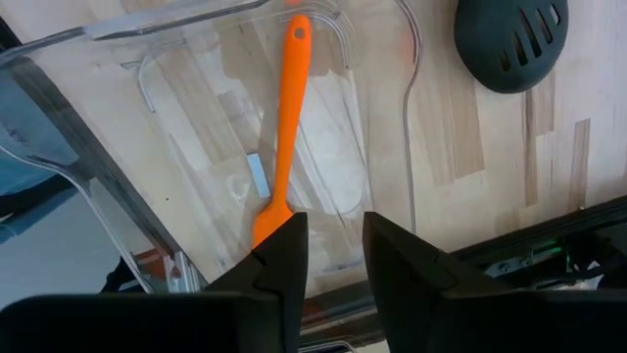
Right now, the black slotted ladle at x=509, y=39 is 175 mm from the gripper tips.
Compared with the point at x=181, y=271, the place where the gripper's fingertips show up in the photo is higher.
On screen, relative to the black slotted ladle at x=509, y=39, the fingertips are lower.
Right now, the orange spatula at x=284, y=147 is 144 mm from the gripper tips.
